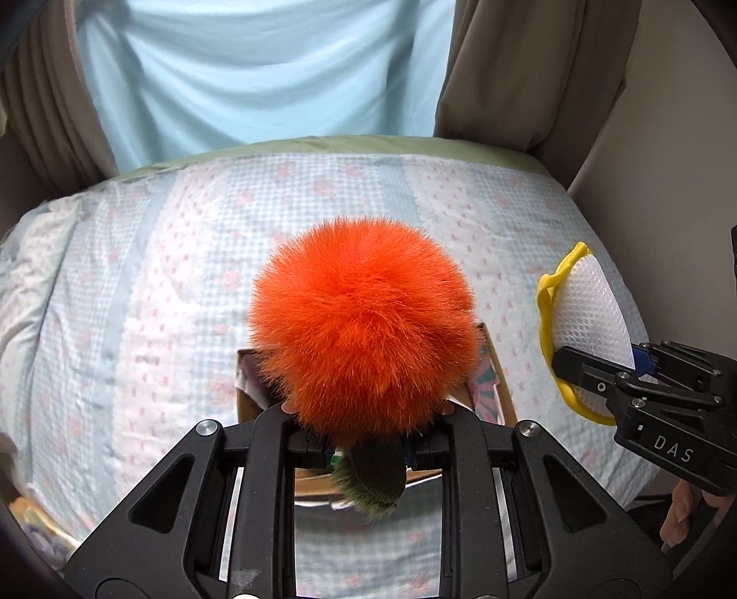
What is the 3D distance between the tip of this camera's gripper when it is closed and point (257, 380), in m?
0.270

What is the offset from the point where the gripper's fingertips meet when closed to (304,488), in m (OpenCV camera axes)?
(-0.071, 0.190, 0.119)

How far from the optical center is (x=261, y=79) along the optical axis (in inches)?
26.34

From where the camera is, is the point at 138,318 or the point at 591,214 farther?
the point at 591,214

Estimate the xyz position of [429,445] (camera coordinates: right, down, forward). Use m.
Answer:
(0.017, 0.044, 0.068)

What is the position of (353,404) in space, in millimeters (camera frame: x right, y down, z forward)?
(-4, 28, 63)

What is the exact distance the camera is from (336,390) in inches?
2.49

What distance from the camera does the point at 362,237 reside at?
0.281 feet

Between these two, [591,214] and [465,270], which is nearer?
[465,270]

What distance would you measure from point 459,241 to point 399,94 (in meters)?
0.625

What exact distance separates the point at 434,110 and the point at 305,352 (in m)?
1.001

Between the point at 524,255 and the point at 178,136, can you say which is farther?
the point at 178,136

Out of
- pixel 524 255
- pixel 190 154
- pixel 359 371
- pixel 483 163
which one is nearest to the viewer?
pixel 359 371

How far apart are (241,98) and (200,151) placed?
0.263m

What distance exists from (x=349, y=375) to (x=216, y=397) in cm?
40.0

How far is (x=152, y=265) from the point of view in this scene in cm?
46.7

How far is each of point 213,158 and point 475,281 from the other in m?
0.746

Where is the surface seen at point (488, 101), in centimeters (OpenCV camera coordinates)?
(34.4, -53.0, 63.8)

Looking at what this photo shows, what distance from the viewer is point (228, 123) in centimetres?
76.4

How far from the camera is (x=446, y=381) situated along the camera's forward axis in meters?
0.069

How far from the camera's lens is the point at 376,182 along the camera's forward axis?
2.065ft

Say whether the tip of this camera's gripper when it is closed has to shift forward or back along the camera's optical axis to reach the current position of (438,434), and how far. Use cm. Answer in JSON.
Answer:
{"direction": "back", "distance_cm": 5.9}

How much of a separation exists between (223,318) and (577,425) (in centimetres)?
64.3

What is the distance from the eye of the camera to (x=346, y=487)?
0.244ft

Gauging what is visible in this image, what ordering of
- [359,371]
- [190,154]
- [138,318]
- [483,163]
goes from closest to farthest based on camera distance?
1. [359,371]
2. [138,318]
3. [483,163]
4. [190,154]

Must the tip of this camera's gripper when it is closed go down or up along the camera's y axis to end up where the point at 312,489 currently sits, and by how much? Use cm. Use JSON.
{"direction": "down", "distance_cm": 18.4}

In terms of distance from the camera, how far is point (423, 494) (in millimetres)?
307
